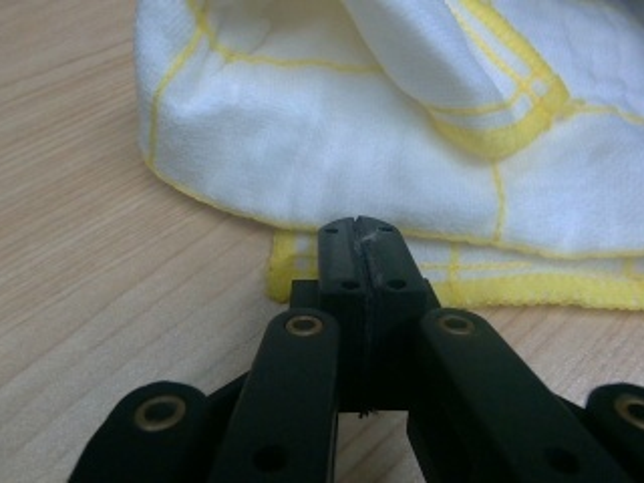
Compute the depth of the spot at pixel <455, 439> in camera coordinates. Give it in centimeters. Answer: 6.3 centimeters
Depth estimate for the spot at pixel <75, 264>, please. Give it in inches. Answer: 4.5 inches
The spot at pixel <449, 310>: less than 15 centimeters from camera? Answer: yes
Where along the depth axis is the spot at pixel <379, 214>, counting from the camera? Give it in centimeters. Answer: 10.4 centimeters
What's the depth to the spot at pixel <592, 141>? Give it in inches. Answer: 4.6 inches
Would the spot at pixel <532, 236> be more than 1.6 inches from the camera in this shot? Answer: yes
